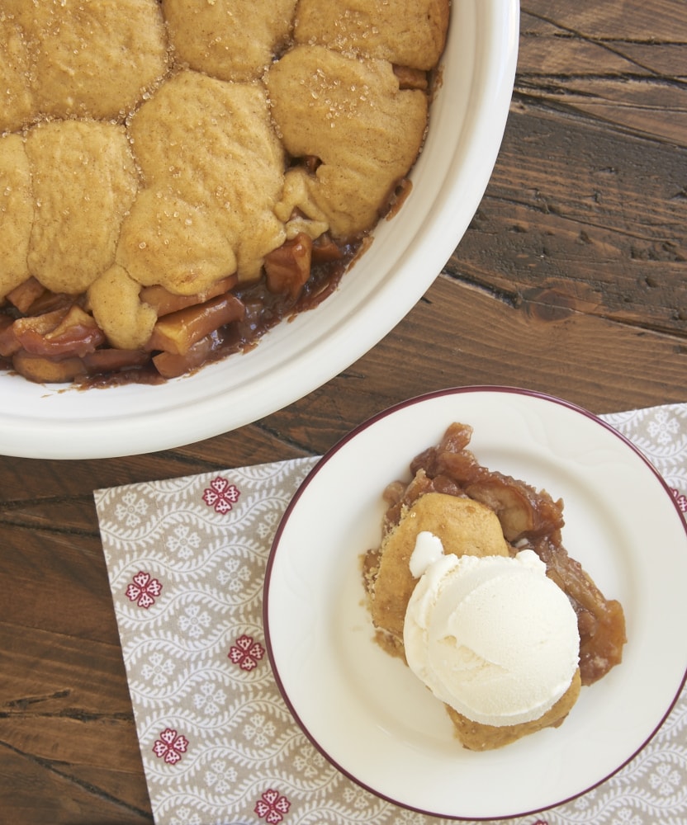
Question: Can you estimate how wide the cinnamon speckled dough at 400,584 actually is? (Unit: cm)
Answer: 6.0 centimetres

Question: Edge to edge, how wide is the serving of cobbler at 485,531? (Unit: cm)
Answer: 11.3 centimetres

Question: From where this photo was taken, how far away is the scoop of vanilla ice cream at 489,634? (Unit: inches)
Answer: 16.6 inches

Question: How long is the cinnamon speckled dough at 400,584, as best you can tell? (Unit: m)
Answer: 0.101 metres

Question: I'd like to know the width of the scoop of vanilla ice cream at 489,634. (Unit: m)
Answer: 0.062 metres

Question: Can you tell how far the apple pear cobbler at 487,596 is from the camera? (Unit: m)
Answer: 0.420 metres

